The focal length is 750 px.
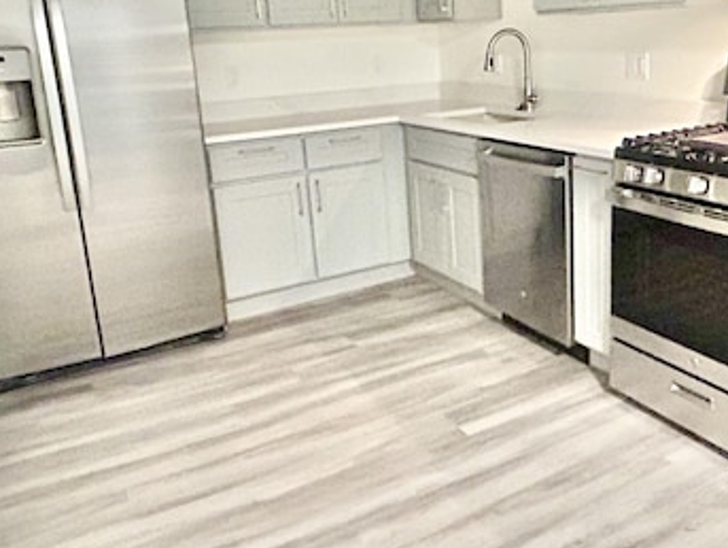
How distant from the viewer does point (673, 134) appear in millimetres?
2461

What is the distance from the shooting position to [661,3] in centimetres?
259

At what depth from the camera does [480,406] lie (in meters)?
2.81

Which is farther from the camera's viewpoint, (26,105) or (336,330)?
(336,330)

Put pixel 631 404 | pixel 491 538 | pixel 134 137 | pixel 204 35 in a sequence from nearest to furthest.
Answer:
1. pixel 491 538
2. pixel 631 404
3. pixel 134 137
4. pixel 204 35

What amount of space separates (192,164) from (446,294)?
145 cm

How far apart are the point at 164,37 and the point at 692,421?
2540 mm

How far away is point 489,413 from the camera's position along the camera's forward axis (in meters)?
2.76

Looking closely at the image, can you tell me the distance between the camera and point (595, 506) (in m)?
2.18

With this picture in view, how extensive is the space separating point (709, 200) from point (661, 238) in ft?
0.86

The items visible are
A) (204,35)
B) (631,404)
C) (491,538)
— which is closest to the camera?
(491,538)

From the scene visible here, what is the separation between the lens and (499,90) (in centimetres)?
403

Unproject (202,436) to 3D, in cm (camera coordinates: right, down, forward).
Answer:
(-55, 56, 283)

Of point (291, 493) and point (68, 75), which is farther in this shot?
point (68, 75)

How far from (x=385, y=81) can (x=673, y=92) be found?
1929mm

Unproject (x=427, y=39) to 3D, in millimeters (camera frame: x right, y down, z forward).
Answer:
(391, -1435, 4460)

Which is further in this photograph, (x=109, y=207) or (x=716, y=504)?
(x=109, y=207)

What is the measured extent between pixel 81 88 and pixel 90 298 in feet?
2.88

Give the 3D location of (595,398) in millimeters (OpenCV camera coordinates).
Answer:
(872, 465, 2779)

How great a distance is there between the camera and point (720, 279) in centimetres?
217

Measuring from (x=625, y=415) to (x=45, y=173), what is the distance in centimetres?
241

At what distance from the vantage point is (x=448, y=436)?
2.64m

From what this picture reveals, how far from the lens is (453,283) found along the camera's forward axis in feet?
12.7
